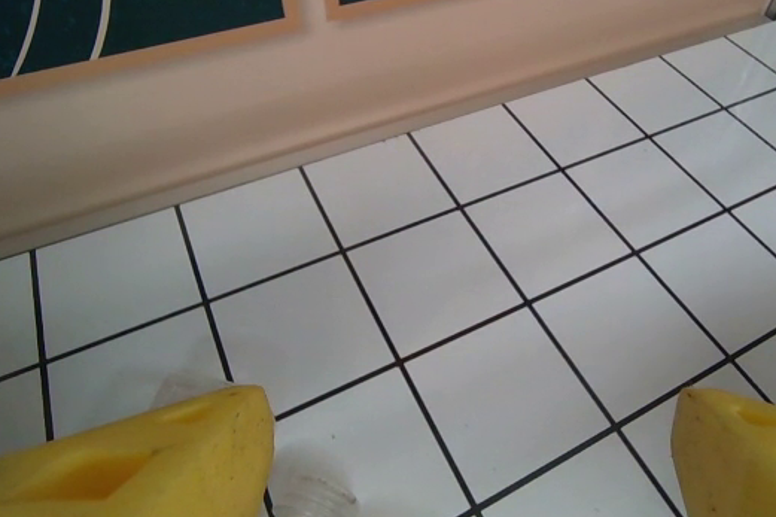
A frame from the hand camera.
### In the wrist view, how should the gripper be shifted to sit in line with the green-capped bottle at (295, 516)?
left 8.2cm / down 18.7cm

### How much approach distance remains between the fingertips and the green-capped bottle at (295, 516)?
approx. 11.5cm

